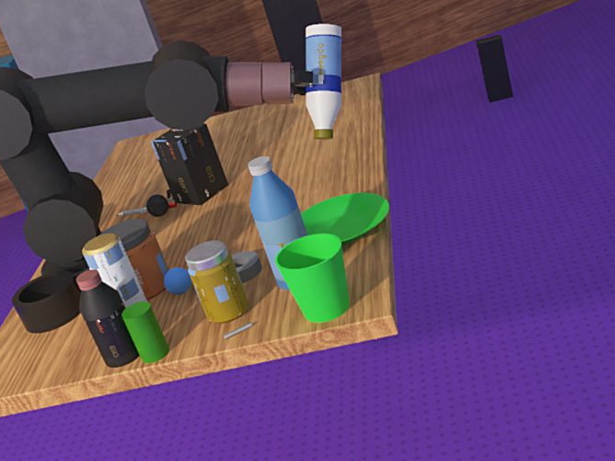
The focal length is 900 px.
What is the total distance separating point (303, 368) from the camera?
2.46 m

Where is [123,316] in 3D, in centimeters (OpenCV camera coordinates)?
(-23.7, 11.0, 115.1)

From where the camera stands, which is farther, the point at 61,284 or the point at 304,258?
the point at 61,284

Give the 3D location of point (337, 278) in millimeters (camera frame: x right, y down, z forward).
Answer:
(37, 59, 1111)

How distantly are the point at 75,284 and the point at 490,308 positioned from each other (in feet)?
4.58

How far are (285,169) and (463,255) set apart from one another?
124.7 centimetres

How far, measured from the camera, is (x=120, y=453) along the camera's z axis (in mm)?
2362

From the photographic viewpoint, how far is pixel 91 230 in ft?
4.54

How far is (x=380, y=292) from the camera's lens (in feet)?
3.81

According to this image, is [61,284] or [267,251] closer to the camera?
[267,251]

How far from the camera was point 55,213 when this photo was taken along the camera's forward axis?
136.5cm

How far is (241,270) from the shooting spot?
50.51 inches

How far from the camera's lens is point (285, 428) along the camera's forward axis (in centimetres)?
225.4

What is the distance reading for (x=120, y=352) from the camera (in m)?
1.17

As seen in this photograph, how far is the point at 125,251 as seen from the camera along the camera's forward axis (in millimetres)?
1289

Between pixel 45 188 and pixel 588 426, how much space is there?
1273 millimetres

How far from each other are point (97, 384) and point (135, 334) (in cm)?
9.5

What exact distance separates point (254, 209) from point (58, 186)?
0.37m

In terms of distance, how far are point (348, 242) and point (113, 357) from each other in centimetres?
36.9

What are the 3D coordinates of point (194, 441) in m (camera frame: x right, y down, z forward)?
(-0.292, 0.545, 2.315)
